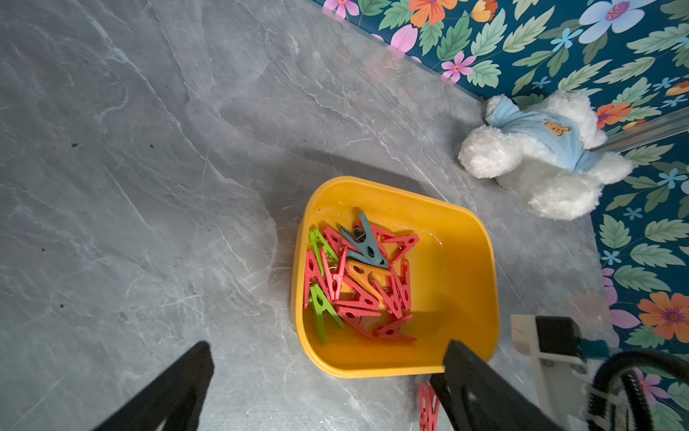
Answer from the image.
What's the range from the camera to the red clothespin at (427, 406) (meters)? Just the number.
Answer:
0.272
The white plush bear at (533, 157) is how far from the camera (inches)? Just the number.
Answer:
15.0
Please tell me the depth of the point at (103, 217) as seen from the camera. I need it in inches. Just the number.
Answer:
8.1
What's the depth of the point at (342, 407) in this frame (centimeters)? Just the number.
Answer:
25.0
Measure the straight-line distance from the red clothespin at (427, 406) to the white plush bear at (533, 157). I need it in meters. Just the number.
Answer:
0.374
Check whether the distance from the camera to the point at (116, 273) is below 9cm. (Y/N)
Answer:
N
